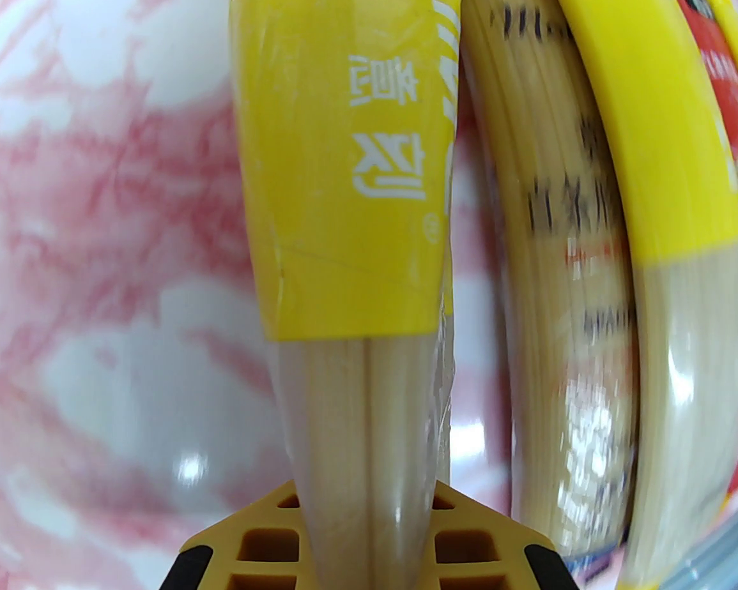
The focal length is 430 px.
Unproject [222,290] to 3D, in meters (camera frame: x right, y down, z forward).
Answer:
(-0.041, -0.001, 0.116)

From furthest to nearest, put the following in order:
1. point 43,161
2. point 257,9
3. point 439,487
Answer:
point 43,161, point 439,487, point 257,9

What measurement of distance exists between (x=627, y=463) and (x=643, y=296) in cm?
5.4

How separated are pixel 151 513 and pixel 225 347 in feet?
0.21

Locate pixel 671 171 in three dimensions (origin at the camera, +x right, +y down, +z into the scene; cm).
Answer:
(8.3, -3.3, 9.2)

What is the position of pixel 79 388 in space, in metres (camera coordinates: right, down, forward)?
(-0.090, 0.030, 0.109)

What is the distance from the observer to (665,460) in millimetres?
104

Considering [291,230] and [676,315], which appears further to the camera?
[676,315]

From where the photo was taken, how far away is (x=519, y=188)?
110mm

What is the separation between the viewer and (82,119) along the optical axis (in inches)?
4.12

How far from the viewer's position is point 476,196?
0.13m

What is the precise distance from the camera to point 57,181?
4.10 inches

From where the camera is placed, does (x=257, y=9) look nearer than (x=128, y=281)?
Yes

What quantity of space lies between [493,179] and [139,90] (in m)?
0.11

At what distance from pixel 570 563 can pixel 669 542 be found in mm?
42

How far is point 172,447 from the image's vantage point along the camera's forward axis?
11.5 centimetres

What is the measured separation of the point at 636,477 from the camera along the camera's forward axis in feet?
0.37

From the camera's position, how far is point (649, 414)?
10.5 centimetres

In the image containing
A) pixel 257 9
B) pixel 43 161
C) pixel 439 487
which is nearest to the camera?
pixel 257 9

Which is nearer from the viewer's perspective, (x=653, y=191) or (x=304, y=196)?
(x=304, y=196)

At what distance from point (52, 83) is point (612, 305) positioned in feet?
0.63

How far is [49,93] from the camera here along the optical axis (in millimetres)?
101

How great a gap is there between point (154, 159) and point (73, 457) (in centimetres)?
10.0
